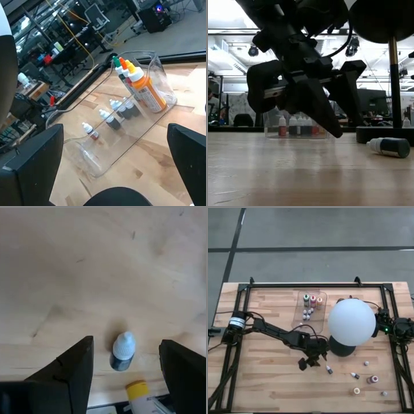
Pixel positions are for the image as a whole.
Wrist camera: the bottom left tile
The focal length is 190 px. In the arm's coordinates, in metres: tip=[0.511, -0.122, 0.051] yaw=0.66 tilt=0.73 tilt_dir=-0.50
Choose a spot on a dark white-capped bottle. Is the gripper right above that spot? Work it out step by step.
Dark white-capped bottle: pixel (122, 353)
Spot straight below the gripper: (114, 310)
Gap right in the picture ≈ 0.001 m
Gap up in the picture ≈ -0.036 m
Picture right, in the arm's axes = (cos(yaw), sin(yaw)) = (cos(0.66), sin(0.66)) = (0.790, 0.613)
Picture up, in the arm's axes = (-sin(yaw), cos(yaw)) = (-0.613, 0.790)
Move = gap right · picture right + gap up · picture up = 0.001 · (0.790, 0.613) + (-0.036) · (-0.613, 0.790) = (0.023, -0.028) m
Goal = tip + move = (0.511, -0.122) + (0.023, -0.028) = (0.534, -0.150) m
Length of the move = √(0.023² + (-0.028)²) = 0.036 m
Lined up (within 0.02 m)? 0.036 ≥ 0.02, so no
